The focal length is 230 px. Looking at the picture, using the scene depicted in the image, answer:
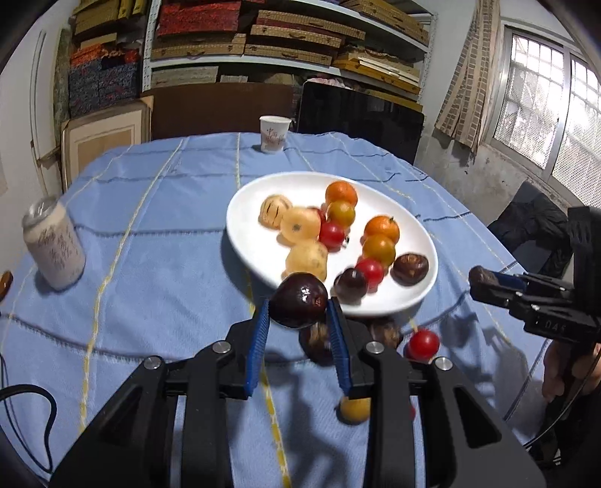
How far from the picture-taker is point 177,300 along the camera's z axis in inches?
7.45

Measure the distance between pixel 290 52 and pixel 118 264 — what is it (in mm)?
1408

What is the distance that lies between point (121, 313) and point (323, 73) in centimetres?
158.1

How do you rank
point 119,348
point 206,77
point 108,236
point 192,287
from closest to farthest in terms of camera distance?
point 119,348, point 192,287, point 108,236, point 206,77

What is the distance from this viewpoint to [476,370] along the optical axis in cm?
16.2

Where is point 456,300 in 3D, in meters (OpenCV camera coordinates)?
(0.202, 0.067, 0.237)

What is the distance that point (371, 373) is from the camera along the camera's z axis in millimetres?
65

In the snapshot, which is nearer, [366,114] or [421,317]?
[421,317]

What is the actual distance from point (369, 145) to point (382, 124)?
3.000ft

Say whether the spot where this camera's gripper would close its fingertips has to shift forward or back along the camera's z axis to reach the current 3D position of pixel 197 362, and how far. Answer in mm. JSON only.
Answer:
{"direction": "back", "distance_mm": 66}

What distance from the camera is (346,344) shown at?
7.9cm

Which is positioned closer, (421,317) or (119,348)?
(119,348)

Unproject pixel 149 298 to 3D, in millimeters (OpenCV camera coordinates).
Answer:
(-139, 48, 182)

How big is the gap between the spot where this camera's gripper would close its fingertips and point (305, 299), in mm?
16

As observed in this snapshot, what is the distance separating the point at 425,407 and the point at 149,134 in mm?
1428

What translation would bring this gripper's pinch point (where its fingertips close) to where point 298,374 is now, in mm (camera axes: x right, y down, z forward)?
(1, 63, 29)

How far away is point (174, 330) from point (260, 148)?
0.469 metres

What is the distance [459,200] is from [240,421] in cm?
176.9

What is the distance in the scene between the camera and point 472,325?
0.208 m

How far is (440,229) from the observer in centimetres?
36.6

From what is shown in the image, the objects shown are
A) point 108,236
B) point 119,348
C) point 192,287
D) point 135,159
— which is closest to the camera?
point 119,348

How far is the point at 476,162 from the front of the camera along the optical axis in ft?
3.749

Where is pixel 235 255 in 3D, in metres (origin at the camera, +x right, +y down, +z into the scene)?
(-0.067, 0.009, 0.246)

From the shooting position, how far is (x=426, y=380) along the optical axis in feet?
0.199

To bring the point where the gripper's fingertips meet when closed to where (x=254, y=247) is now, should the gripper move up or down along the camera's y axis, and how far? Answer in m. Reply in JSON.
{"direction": "up", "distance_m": 0.035}

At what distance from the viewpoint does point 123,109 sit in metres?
0.830
